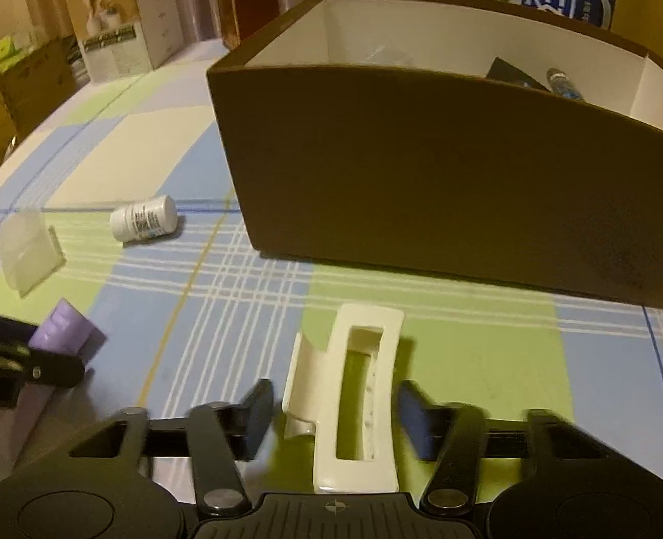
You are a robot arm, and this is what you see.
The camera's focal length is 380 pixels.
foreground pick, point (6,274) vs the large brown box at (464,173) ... large brown box at (464,173)
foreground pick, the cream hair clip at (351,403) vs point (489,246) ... cream hair clip at (351,403)
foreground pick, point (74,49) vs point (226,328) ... point (226,328)
